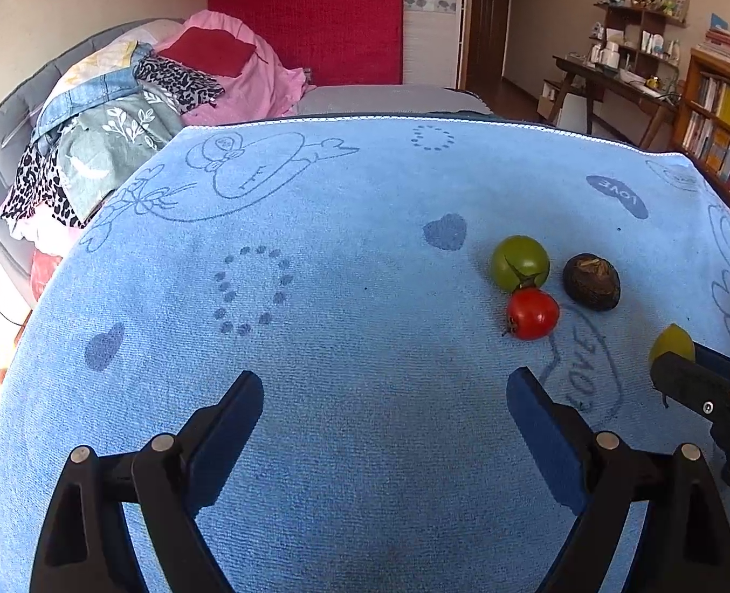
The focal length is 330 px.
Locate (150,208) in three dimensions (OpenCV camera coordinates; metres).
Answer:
(-0.193, -0.075, 0.244)

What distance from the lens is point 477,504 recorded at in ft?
0.365

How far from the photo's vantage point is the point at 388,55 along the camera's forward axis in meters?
2.258

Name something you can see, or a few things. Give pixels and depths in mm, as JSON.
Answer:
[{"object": "red tomato", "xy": [531, 314], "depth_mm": 149}]

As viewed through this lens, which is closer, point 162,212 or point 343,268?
point 343,268

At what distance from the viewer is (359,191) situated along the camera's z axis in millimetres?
244

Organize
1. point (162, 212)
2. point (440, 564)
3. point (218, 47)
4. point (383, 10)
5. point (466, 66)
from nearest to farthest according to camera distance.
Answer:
point (440, 564) → point (162, 212) → point (218, 47) → point (383, 10) → point (466, 66)

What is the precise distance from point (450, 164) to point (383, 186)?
0.078 metres

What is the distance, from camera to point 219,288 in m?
0.186

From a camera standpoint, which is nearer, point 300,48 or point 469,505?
point 469,505

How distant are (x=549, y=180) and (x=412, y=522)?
11.71 inches

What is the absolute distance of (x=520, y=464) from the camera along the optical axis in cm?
12.0

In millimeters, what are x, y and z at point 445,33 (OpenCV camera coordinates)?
(714, -2443, 2309)

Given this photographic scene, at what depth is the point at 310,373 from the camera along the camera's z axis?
151 millimetres

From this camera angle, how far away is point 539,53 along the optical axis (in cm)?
274.4

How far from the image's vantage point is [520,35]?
123.64 inches

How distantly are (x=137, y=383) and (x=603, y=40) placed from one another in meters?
2.834

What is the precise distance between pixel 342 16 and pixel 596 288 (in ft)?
9.721
